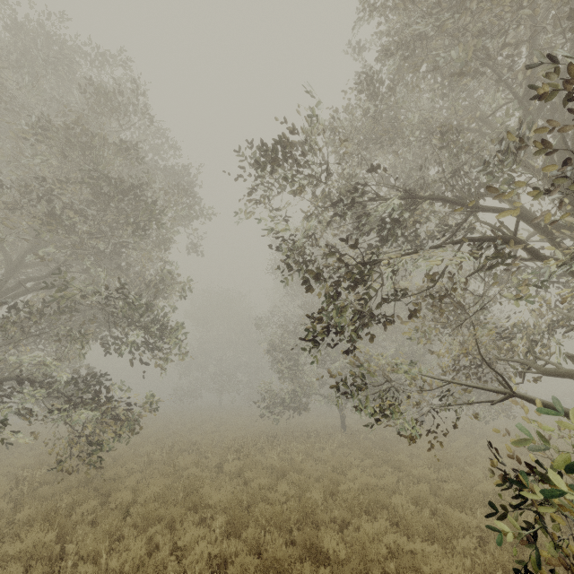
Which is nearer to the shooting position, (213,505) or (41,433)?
(213,505)

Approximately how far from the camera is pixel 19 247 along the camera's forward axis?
11578 mm

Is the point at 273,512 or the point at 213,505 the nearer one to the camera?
the point at 273,512

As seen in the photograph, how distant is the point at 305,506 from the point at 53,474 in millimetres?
9588

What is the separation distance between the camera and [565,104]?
2.28 m

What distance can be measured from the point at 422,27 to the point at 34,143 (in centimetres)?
844

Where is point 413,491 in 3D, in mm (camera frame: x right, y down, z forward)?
(3403, 5510, 7750)

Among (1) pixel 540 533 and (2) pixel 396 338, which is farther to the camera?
(2) pixel 396 338

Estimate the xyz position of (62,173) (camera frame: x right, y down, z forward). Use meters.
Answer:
(-6.80, -3.43, 8.69)

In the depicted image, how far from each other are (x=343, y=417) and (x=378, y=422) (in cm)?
1484

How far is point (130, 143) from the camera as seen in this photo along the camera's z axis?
868 centimetres

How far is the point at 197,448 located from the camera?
535 inches

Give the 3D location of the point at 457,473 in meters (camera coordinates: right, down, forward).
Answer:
(5.24, 5.73, 8.80)

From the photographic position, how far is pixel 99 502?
8.21 meters

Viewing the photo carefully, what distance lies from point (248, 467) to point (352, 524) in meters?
4.65

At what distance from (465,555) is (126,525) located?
7.04 metres

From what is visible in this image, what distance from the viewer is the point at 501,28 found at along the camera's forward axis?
14.3 feet

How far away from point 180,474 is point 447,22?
1371 cm

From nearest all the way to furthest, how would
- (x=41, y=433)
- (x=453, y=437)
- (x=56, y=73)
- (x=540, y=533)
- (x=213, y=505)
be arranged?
(x=540, y=533) → (x=213, y=505) → (x=56, y=73) → (x=453, y=437) → (x=41, y=433)

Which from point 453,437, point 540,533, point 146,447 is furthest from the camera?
point 453,437

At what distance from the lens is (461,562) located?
194 inches

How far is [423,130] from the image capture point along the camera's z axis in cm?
733

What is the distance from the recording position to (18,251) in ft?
38.0
